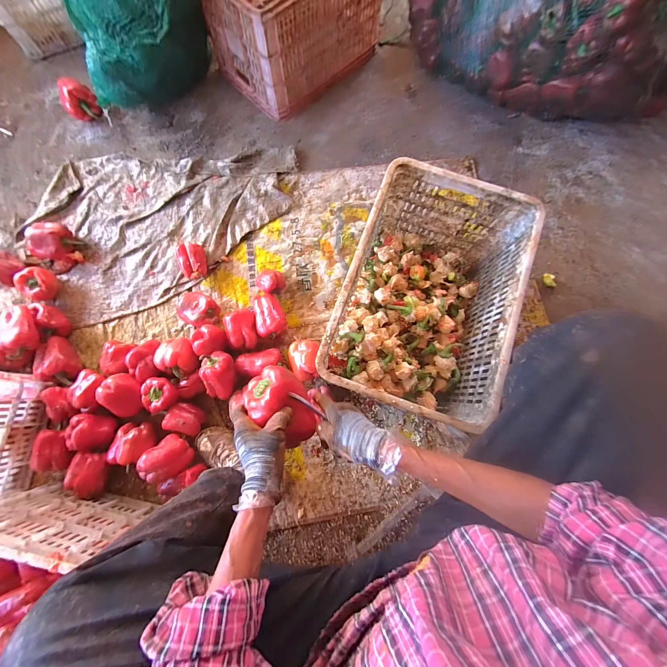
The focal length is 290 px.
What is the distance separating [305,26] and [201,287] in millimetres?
821

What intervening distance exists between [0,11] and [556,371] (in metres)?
1.83

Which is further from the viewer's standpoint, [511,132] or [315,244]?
[511,132]

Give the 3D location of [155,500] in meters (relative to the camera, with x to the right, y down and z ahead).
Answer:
(-0.462, 0.435, 0.762)

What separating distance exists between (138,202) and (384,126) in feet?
2.87

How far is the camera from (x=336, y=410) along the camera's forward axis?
42.5 cm

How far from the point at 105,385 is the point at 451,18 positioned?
1.52 m

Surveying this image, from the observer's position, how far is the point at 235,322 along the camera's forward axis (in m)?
0.79

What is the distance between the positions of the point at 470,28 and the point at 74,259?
1.46 m

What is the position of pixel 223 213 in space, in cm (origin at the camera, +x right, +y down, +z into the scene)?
(-35.1, -38.3, 93.7)

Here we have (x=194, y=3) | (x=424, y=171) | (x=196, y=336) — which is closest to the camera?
(x=424, y=171)

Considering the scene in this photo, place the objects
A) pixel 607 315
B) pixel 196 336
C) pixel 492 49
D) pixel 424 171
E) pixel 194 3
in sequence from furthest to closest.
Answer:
pixel 492 49
pixel 194 3
pixel 196 336
pixel 424 171
pixel 607 315

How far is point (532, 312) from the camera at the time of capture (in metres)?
0.89

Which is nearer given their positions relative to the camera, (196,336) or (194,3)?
(196,336)

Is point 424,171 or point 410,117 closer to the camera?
point 424,171

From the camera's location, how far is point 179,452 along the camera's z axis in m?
0.73

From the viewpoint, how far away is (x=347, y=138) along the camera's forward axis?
102.1cm

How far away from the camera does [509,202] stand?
2.146ft

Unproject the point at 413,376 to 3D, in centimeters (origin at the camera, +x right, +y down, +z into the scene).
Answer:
(18.8, 10.1, 68.7)

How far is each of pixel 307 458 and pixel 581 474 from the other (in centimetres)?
59.5

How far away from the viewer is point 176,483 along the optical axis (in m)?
0.74

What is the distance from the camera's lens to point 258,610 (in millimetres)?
313

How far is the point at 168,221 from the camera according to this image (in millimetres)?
937
